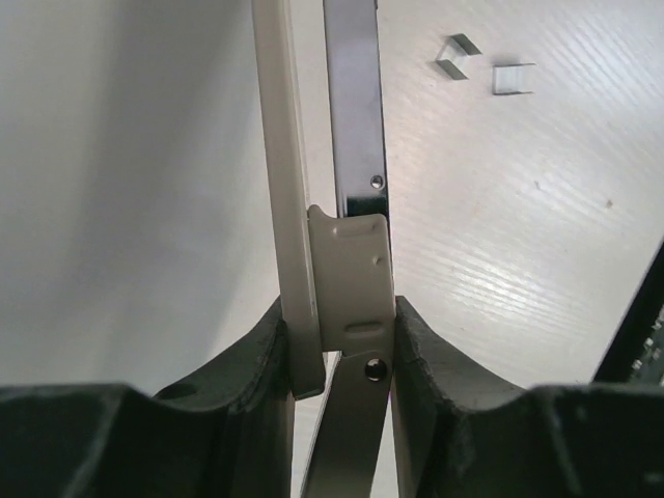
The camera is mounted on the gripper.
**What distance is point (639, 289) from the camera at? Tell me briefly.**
Looks like 29.1 cm.

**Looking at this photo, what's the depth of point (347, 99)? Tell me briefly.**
Looks like 11.8 cm.

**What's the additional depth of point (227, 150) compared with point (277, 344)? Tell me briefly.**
That's about 5.8 cm.

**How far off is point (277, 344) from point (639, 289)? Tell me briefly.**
Just about 29.0 cm.

